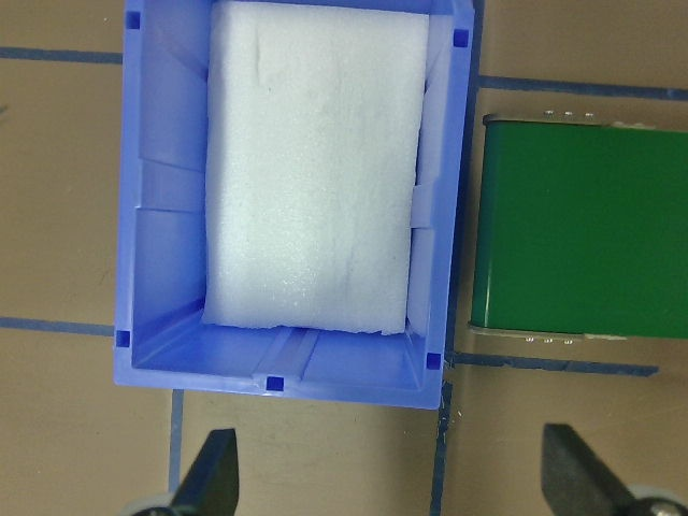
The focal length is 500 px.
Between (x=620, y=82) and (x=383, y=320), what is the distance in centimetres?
28.1

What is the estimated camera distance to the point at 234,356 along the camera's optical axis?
34.0 cm

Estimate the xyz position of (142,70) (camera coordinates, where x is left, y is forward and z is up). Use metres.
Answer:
(0.121, 0.294, 0.112)

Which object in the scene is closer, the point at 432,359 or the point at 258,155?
the point at 432,359

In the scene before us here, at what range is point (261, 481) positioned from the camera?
45.1cm

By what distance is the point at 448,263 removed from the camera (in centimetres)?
29.3

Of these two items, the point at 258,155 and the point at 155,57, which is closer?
the point at 155,57

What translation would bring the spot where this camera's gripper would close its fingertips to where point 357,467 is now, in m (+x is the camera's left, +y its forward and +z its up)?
(0.003, 0.287, -0.129)

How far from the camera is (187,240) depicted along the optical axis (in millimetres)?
374

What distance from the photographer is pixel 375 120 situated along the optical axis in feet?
1.282

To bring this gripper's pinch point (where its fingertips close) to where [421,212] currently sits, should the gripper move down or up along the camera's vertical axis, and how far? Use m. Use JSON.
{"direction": "up", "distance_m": 0.089}

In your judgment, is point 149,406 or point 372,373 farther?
point 149,406

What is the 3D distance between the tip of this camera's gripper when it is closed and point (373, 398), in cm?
14.5

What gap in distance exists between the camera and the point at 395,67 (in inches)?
15.26

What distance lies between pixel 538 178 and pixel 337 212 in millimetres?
151

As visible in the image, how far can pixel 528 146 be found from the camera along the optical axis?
350 millimetres

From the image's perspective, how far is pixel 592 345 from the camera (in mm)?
433

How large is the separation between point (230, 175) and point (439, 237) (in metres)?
0.188

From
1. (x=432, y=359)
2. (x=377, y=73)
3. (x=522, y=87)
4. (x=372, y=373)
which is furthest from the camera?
(x=522, y=87)

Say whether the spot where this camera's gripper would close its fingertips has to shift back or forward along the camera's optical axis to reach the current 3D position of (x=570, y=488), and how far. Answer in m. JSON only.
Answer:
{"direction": "back", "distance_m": 0.034}

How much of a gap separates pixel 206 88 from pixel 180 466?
331 millimetres

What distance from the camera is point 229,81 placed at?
1.288ft

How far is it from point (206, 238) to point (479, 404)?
274mm

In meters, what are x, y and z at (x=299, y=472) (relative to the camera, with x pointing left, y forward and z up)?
(0.043, 0.450, -0.192)

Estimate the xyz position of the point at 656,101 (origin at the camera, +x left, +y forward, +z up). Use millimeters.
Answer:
(-259, 415, 132)

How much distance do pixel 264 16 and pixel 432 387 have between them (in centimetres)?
30.4

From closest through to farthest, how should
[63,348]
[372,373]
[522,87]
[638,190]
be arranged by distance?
1. [372,373]
2. [638,190]
3. [522,87]
4. [63,348]
